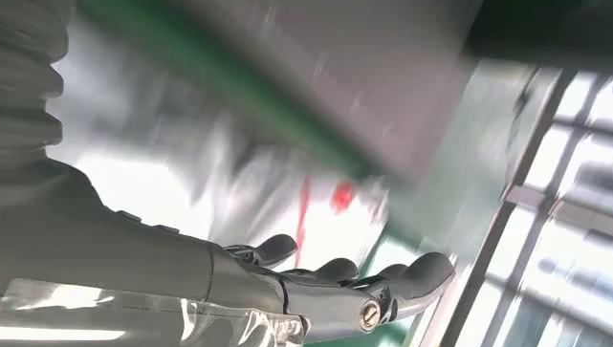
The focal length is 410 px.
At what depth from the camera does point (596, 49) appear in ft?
0.786

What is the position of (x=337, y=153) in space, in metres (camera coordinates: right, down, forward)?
(0.022, -0.014, 0.282)

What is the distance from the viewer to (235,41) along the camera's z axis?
194 mm

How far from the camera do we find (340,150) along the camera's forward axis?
283 mm

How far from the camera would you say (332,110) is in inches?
9.62

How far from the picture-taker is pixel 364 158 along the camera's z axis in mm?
299

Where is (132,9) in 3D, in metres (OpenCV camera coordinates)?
(-0.069, -0.066, 0.168)

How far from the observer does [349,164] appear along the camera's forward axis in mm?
295

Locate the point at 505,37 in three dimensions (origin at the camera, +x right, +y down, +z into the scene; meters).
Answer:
(0.142, -0.097, 0.280)

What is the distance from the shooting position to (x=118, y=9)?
0.543ft

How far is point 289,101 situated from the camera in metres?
0.237

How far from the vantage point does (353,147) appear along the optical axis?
0.287 metres
